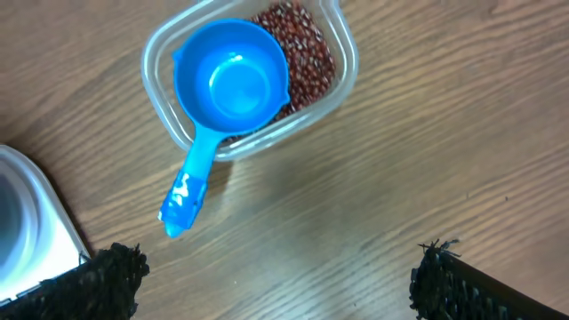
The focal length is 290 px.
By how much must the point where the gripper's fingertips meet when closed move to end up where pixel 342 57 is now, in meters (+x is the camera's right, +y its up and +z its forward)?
(0.048, 0.114, 0.130)

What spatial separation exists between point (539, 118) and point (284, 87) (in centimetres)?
28.3

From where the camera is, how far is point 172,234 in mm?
224

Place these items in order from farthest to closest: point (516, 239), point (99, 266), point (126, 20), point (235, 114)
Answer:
point (516, 239)
point (126, 20)
point (235, 114)
point (99, 266)

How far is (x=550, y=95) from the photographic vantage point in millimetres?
301

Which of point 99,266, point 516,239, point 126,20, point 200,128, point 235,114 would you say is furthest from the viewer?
point 516,239

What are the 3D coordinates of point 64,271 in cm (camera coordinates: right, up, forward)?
(-21.4, -11.2, 28.1)

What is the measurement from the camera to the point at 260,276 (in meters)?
0.310

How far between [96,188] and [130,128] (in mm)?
72

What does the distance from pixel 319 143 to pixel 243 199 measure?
0.324ft

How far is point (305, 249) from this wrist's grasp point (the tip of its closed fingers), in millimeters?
224

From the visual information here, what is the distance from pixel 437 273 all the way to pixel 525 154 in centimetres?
31.0

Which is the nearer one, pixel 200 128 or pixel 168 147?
pixel 200 128

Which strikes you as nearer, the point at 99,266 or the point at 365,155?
the point at 99,266

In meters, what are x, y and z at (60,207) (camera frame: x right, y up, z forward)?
(-0.220, -0.049, 0.284)

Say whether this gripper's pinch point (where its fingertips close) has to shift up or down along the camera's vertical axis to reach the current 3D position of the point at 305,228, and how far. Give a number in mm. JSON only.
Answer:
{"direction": "down", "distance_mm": 39}

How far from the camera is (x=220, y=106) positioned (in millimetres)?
259

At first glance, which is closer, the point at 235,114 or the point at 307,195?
the point at 235,114

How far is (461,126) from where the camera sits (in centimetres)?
30.2

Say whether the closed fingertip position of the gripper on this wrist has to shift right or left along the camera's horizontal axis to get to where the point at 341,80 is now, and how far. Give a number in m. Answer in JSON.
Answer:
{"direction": "right", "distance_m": 0.047}

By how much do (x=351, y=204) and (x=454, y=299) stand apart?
9.01 inches

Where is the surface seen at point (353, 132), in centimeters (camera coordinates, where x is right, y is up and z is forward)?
(7.4, 2.6, 29.9)

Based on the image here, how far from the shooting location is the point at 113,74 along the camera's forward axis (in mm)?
287

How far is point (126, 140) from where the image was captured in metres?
0.293

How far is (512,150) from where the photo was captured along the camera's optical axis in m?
0.305

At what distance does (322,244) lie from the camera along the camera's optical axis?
30.8cm

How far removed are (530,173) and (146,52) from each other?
39.3 cm
